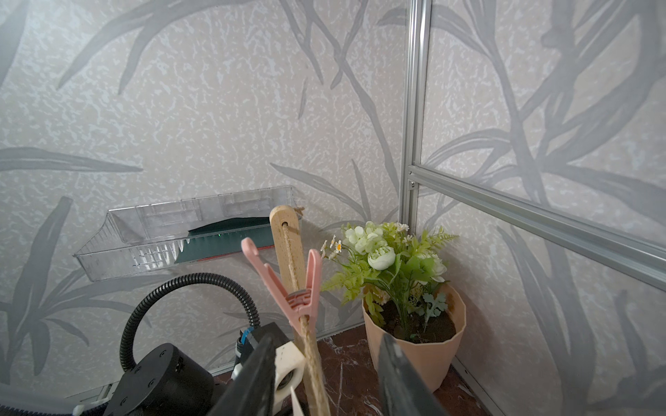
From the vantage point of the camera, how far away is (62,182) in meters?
0.410

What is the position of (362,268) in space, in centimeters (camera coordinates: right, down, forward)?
(6.7, 10.0, 42.2)

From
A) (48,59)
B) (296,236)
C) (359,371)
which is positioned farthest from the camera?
(359,371)

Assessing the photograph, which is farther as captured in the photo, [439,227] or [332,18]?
[439,227]

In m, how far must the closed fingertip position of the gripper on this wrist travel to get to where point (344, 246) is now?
0.359

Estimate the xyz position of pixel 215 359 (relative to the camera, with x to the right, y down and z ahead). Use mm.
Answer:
(-298, 378, 631)

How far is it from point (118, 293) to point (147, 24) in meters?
0.492

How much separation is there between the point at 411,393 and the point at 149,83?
52.6 cm

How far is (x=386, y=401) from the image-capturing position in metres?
0.084

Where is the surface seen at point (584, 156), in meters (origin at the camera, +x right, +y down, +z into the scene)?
(0.318, -0.061, 0.286)

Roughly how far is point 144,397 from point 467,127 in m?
0.553

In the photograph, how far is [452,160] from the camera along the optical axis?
0.476m

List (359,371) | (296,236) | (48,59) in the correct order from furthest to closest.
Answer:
1. (359,371)
2. (48,59)
3. (296,236)

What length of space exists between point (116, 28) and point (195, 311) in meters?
0.535

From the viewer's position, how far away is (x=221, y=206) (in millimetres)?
495

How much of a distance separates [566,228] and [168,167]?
0.631m

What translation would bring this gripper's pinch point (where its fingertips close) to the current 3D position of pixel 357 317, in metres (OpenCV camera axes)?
(0.095, 0.252, 0.606)

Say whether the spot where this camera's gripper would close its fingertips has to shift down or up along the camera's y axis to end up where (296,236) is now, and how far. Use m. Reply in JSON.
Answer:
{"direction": "up", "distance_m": 0.026}

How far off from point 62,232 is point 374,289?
0.602m

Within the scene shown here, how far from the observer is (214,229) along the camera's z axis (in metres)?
0.472

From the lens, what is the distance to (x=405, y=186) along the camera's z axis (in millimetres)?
594

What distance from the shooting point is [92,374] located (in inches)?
21.49

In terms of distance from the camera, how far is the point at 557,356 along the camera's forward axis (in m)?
0.356

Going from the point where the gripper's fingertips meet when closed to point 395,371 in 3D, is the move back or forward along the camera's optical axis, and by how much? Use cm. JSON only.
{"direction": "back", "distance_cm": 2.2}

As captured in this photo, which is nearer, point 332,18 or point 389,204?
point 332,18

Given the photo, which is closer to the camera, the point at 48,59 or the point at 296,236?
the point at 296,236

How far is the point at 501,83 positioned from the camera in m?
0.361
